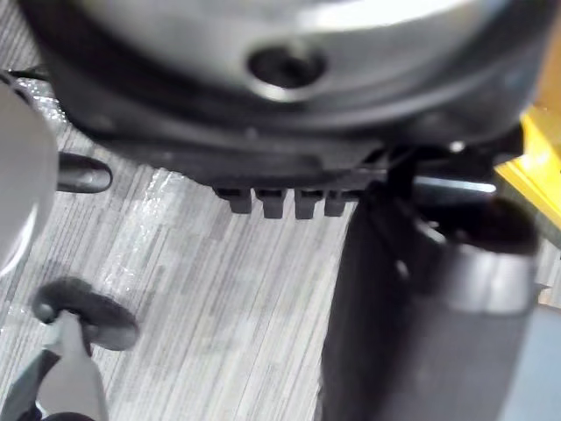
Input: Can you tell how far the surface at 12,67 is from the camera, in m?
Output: 0.446 m or so.
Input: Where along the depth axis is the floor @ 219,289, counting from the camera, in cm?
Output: 65.9 cm from the camera.
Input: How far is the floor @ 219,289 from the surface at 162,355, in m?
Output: They're about 0.204 m apart.
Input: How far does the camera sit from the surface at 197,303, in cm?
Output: About 64.6 cm from the camera.
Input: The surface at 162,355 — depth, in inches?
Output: It's 25.1 in away.
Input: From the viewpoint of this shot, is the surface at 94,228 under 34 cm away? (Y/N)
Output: N
